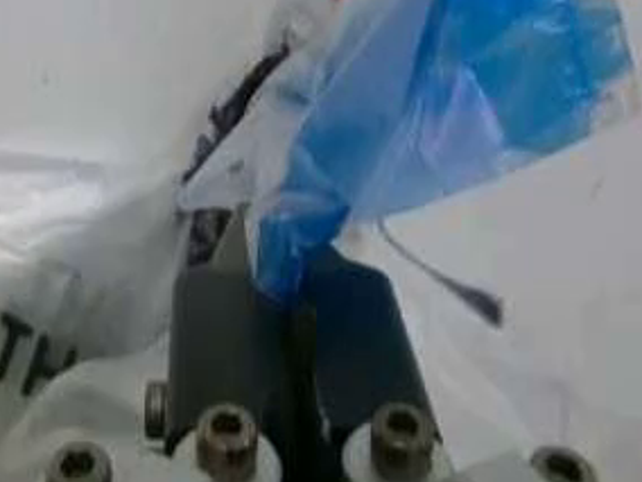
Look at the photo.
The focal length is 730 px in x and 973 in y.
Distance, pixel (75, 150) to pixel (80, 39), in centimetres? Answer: The actual distance between pixel (75, 150) and pixel (80, 39) is close to 4.9 cm.
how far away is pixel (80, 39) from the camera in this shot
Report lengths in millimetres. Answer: From the lens, pixel (80, 39) is about 404 mm away.
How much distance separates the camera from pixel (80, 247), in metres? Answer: The depth of pixel (80, 247) is 0.404 m.
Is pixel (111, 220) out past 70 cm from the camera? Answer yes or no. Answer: no
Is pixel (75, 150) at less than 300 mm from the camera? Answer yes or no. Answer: no
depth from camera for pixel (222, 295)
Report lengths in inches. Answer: Seen from the camera, pixel (222, 295) lies at a depth of 4.7 in.
